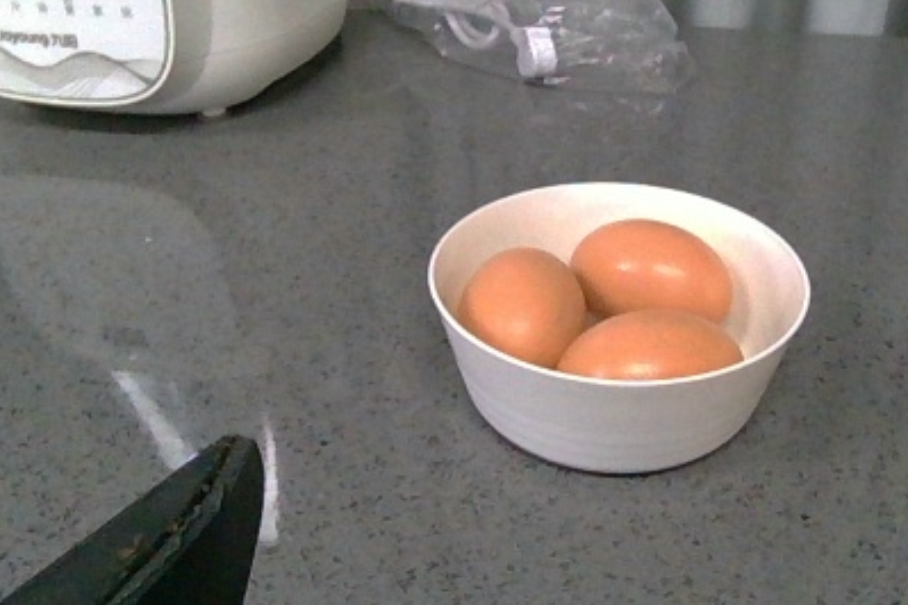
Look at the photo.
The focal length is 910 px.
From the fingertips, the distance to the white bowl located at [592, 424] comes to 15.3cm.
